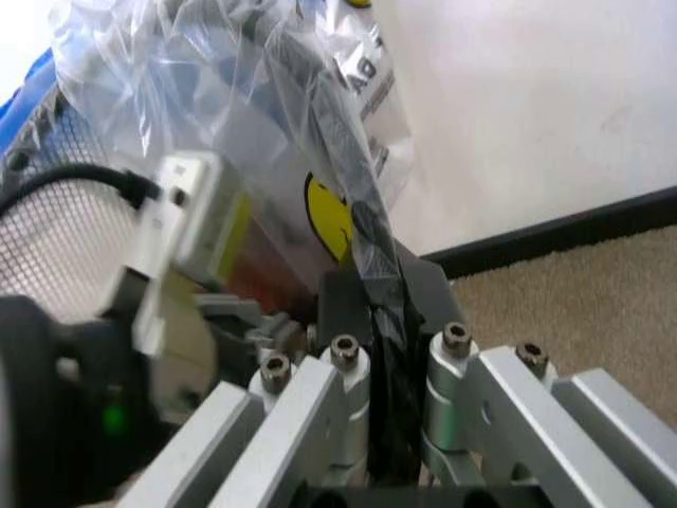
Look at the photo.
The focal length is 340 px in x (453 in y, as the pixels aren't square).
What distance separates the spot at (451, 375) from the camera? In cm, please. 8.4
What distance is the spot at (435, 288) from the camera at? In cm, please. 10.3
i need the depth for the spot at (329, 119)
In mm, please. 100
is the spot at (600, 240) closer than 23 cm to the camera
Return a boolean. false
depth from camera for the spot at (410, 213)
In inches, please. 19.5
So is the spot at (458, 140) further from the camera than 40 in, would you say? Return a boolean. false
